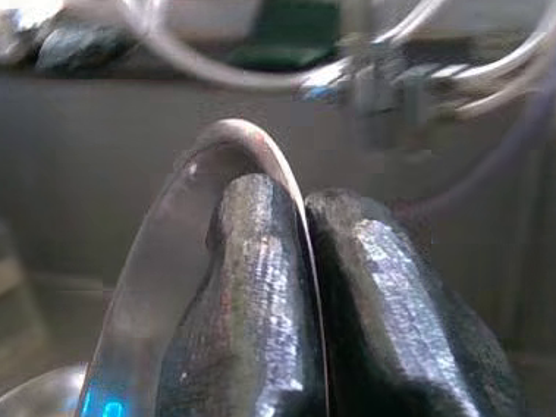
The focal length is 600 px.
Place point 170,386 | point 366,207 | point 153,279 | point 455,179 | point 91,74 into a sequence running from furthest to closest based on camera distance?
point 91,74
point 455,179
point 153,279
point 366,207
point 170,386

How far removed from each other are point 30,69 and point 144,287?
0.334 meters

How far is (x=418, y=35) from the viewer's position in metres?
0.398

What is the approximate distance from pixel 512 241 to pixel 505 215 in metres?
0.018

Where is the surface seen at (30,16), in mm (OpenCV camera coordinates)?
(-208, -161, 481)

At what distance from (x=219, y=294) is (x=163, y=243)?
14.2 cm

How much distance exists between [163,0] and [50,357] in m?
0.327

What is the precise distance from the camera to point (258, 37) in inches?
16.63

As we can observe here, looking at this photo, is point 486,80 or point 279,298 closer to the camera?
point 279,298

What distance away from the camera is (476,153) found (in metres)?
0.374

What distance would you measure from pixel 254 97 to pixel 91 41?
14.3cm

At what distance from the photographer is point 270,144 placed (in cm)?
13.0

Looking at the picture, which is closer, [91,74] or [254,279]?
[254,279]

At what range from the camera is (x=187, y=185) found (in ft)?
0.617

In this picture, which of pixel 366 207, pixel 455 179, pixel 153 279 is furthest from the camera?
pixel 455 179

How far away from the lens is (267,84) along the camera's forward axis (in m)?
0.389

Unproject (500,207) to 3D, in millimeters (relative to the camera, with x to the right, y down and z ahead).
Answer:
(145, -1, 391)

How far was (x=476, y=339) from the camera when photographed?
63 mm

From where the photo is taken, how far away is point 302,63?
39.0cm

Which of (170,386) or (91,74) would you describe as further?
(91,74)

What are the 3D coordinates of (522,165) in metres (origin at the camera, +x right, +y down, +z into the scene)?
(0.150, -0.027, 0.368)

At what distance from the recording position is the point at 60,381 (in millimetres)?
455

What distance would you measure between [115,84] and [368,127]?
251 mm
